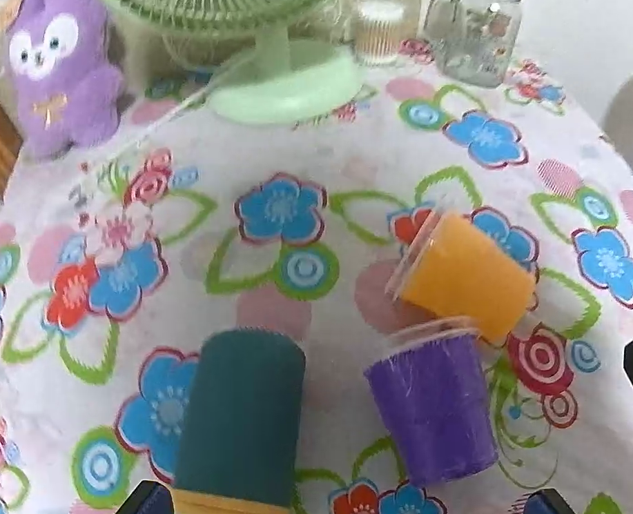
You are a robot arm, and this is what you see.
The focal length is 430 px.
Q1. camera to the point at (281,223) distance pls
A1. 34.6 centimeters.

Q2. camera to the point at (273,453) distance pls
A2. 20.0 centimeters.

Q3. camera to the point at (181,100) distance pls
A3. 47.3 centimeters.

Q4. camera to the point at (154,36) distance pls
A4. 46.2 centimeters.

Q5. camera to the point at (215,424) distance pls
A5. 20.3 centimeters.

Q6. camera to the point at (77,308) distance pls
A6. 31.6 centimeters.

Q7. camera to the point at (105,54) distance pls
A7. 40.2 centimeters.

